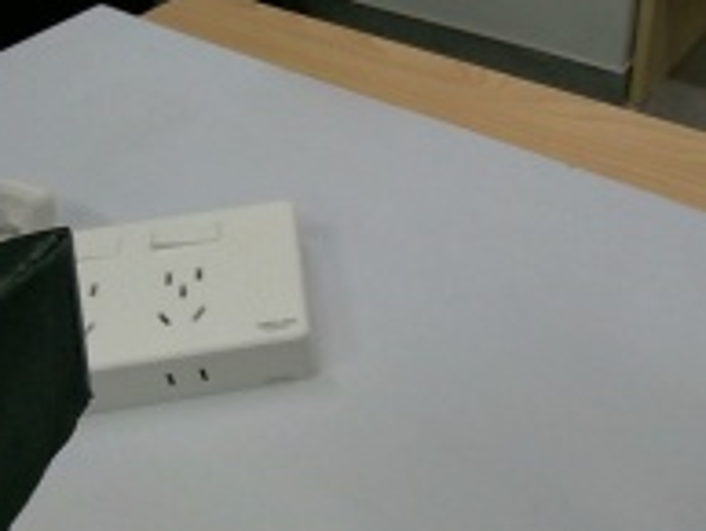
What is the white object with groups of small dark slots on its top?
It is a power strip with several sockets.
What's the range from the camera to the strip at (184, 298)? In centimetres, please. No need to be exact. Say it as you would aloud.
thirty-two centimetres
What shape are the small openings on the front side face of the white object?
Narrow rectangular slots
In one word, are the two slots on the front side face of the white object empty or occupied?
Empty
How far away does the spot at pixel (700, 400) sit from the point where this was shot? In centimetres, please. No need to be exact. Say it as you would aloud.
twenty-nine centimetres
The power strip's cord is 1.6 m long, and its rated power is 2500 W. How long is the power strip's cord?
1.6 m
